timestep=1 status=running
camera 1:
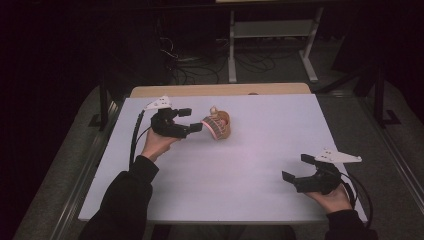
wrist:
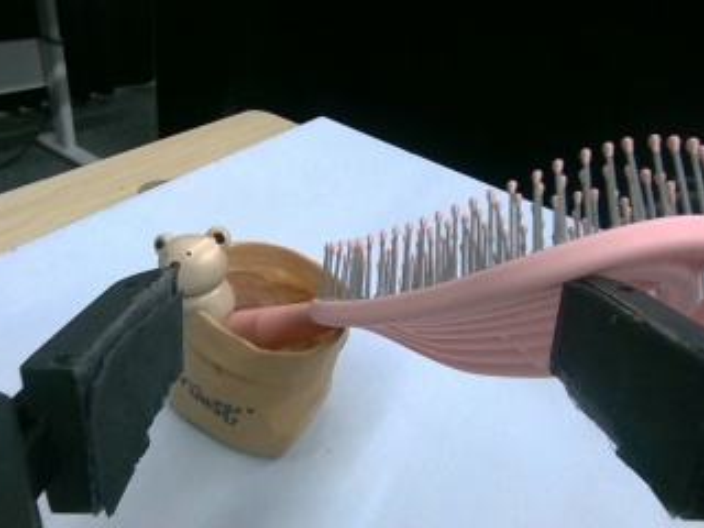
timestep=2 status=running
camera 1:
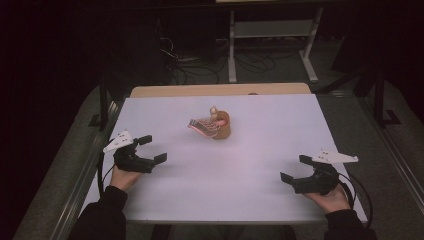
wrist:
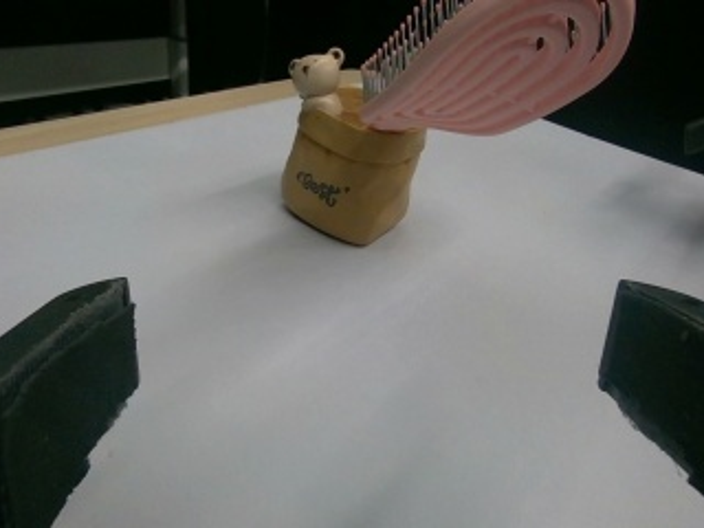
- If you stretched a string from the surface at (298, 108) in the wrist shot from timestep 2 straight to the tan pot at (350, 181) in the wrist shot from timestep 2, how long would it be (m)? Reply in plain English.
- Approximately 0.251 m.
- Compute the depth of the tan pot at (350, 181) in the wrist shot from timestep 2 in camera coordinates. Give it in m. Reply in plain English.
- Its depth is about 0.280 m.
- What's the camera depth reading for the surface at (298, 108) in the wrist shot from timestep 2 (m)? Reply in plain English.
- The surface at (298, 108) in the wrist shot from timestep 2 sits about 0.496 m away.
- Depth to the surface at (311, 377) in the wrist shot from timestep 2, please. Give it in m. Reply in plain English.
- Maybe 0.217 m.
